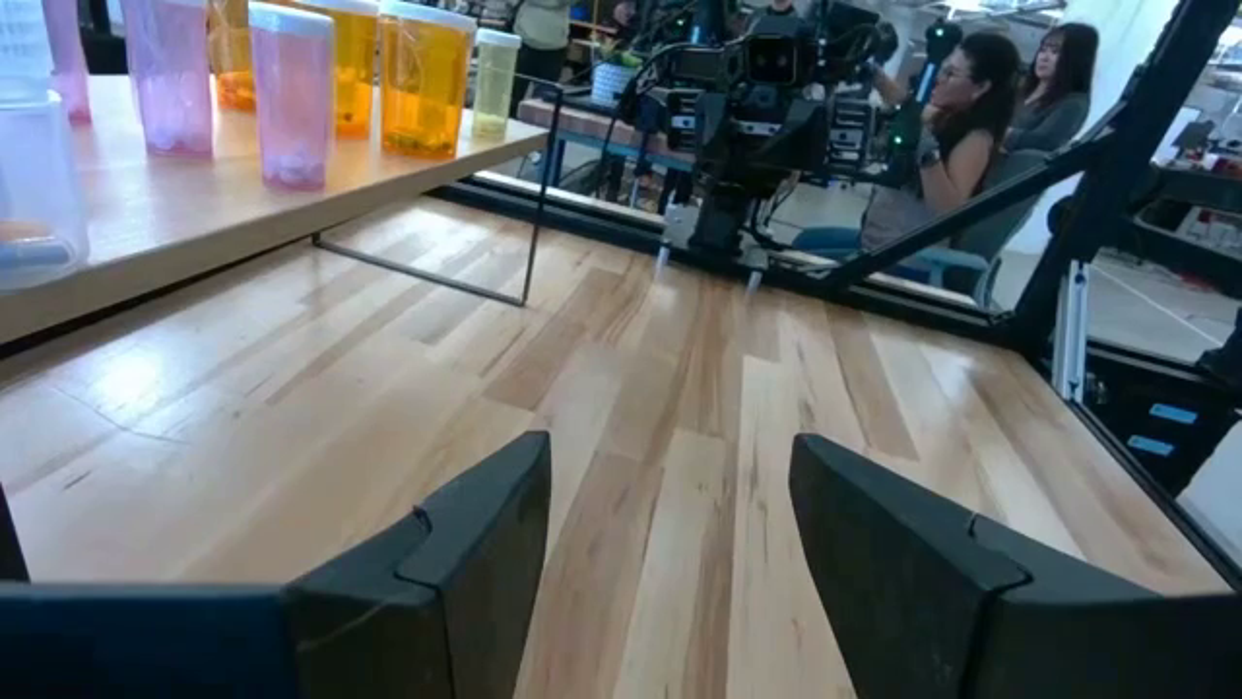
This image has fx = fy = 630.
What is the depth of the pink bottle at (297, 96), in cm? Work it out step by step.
Real size ≈ 2.6 cm
Edges: (257, 96), (332, 96)
Apparent size = 332 - 257 = 75 px
Distance from the camera = focal length · real size / apparent size = 630 · 2.6 / 75 = 21.8 cm
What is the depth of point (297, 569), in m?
0.264
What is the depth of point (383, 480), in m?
0.323
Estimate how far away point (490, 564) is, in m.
0.068
